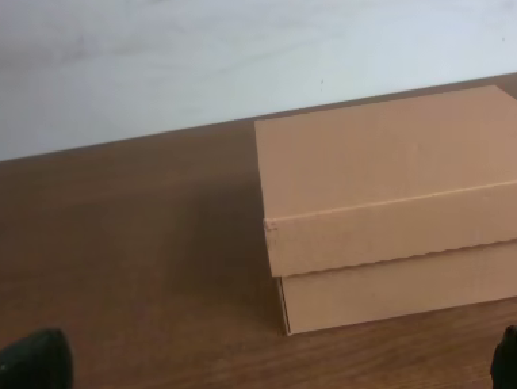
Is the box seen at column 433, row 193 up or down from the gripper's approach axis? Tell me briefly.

It's down in the gripper's frame.

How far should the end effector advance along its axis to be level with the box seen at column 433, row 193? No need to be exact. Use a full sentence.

Moving straight along its axis, the tool tip reaches the level of the box seen at column 433, row 193 after 15 cm.

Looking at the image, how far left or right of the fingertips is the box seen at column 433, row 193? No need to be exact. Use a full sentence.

To be in line with the box seen at column 433, row 193, the fingertips should slide 8 cm right.

